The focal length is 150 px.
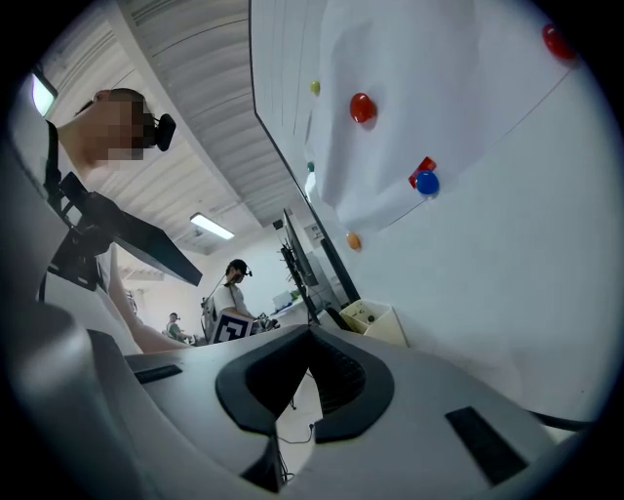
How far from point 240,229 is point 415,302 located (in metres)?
3.69

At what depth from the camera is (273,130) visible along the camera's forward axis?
371mm

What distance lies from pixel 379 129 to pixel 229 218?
3205mm

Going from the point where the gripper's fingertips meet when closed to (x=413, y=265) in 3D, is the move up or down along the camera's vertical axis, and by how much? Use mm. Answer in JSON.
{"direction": "up", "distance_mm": 34}

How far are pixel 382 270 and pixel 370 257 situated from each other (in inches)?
1.19

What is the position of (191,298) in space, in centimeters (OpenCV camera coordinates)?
(-283.6, 116.3, 282.7)

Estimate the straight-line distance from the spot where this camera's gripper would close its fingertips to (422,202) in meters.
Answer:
0.14

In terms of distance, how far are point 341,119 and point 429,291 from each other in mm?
226

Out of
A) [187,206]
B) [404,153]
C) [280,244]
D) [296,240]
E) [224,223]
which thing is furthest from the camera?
[280,244]

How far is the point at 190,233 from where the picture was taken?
2487mm

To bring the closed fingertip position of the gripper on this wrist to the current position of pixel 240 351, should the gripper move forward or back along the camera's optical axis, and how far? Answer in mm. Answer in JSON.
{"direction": "back", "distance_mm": 37}

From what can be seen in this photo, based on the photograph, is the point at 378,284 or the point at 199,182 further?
the point at 199,182

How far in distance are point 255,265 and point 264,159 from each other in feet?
7.37

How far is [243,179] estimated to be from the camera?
2.20 meters

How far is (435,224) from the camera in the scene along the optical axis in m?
0.11

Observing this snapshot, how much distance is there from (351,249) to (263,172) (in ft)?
8.47

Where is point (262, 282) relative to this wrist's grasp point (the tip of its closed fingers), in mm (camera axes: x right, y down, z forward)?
(-1101, 706, 3083)

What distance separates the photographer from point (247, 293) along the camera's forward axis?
10.119 feet

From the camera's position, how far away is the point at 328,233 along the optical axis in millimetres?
340

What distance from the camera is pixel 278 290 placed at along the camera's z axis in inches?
123.99

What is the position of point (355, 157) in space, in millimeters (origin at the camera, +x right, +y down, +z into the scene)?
(53, -112, 161)

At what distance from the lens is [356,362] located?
0.07m

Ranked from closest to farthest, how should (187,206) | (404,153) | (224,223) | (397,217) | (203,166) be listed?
1. (404,153)
2. (397,217)
3. (203,166)
4. (187,206)
5. (224,223)

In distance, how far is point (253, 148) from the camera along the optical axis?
5.883 ft

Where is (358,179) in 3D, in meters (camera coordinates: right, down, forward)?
(0.059, -0.090, 0.176)

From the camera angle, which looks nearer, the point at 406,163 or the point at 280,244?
the point at 406,163

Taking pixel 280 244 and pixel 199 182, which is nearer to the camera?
pixel 199 182
